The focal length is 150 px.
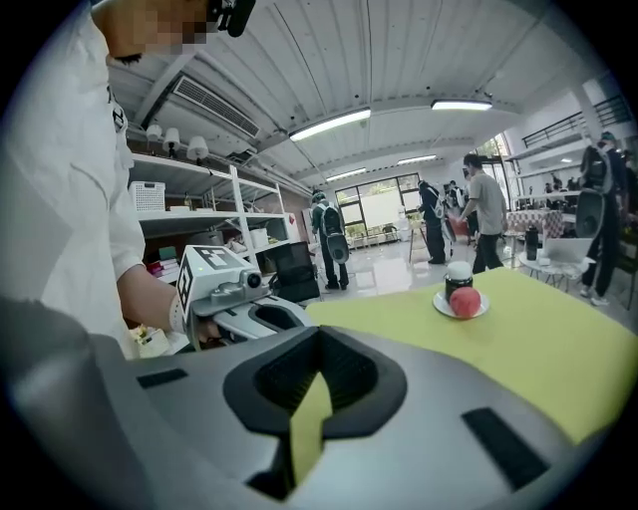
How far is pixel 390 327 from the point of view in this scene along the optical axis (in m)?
0.318

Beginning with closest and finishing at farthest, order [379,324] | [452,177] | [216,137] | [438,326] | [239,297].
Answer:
[239,297]
[438,326]
[379,324]
[216,137]
[452,177]

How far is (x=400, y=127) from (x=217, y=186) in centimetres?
327.0

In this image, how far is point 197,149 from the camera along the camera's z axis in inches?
36.53

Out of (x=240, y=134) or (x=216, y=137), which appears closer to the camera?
(x=216, y=137)

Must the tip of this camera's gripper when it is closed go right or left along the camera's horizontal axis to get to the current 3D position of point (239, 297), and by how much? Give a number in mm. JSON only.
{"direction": "left", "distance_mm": 92}

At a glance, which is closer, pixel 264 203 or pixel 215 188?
pixel 215 188

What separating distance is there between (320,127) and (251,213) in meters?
1.415

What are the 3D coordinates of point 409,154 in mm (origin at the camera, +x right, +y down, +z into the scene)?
(2342, -2530, 3174)

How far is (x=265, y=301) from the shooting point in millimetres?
188

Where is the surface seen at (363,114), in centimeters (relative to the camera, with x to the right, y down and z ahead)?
(55.2, -172.2, 144.6)

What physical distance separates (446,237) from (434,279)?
89.1 centimetres

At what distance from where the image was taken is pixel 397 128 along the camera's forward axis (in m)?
2.256

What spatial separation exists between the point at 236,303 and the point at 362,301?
404 millimetres

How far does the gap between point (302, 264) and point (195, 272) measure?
1650mm

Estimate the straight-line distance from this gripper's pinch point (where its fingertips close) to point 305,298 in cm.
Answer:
139.9

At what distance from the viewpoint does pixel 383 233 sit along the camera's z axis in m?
4.143

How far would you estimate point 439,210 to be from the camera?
1.984 metres

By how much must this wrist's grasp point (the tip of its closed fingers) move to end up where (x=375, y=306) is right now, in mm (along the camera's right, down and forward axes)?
(177, 111, 318)

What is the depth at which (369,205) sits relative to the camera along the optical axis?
4076 millimetres

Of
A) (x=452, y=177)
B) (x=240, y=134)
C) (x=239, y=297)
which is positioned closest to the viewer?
(x=239, y=297)

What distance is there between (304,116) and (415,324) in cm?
258.0

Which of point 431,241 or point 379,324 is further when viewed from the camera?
point 431,241

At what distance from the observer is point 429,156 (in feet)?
10.175

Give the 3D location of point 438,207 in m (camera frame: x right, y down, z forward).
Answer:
(1.900, -0.711, 1.990)

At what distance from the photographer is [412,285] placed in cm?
189.2

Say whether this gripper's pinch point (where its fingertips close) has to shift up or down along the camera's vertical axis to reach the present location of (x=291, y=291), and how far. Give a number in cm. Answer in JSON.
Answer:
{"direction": "down", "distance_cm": 38.6}
